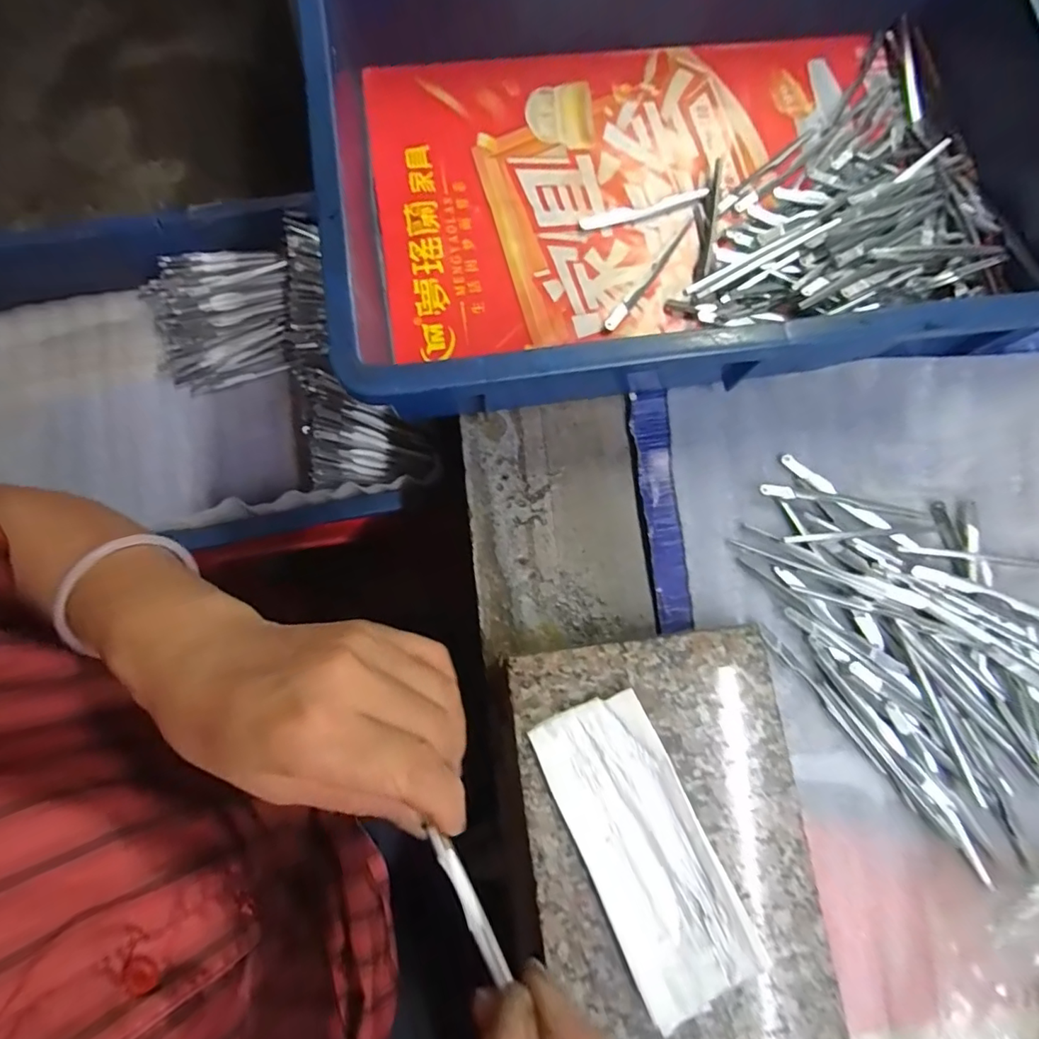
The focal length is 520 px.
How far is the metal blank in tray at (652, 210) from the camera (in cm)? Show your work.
Edges: (578, 227), (707, 195)
Real span ≈ 8.7 cm
Span in pixels = sqrt((707 - 578)^2 + (227 - 195)^2) = 133 px
Distance = focal length * real span / span in pixels = 520 * 8.7 / 133 = 34.0 cm
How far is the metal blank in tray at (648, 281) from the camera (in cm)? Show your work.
Edges: (694, 224), (601, 332)
Real span ≈ 9.1 cm
Span in pixels = sqrt((694 - 601)^2 + (332 - 224)^2) = 143 px
Distance = focal length * real span / span in pixels = 520 * 9.1 / 143 = 33.1 cm
